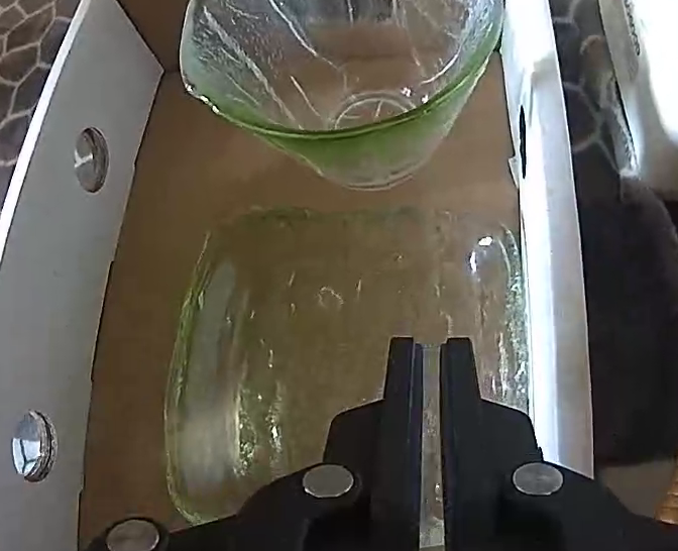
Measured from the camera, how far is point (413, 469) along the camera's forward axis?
85 millimetres

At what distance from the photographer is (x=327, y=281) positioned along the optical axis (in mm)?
224

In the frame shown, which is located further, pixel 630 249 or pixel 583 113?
pixel 583 113

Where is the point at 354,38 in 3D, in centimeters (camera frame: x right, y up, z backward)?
(0.5, 9.4, -23.7)

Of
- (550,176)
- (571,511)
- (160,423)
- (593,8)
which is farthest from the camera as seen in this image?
(593,8)

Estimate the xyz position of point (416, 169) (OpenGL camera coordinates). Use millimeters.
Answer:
(29, 40, -229)

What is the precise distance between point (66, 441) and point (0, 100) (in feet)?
0.666

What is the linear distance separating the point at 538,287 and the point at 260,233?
111mm

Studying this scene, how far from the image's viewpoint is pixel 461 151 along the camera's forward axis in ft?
0.758

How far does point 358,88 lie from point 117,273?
0.125 metres

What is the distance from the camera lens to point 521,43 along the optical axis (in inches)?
7.25

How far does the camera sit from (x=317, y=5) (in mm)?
215

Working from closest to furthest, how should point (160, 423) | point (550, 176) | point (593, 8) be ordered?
point (550, 176), point (160, 423), point (593, 8)

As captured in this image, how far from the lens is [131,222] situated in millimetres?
251

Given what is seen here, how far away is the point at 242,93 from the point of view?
18.5 cm

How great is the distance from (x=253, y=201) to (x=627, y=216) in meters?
0.141

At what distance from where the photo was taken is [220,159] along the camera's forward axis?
25.3cm

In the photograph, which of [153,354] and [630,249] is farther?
[153,354]

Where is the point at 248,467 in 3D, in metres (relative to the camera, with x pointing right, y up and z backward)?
(-0.032, -0.066, -0.206)

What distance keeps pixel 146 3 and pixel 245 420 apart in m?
0.170

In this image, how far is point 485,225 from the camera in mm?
219

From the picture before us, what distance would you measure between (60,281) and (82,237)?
0.071 feet

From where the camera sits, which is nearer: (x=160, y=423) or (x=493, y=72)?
(x=160, y=423)
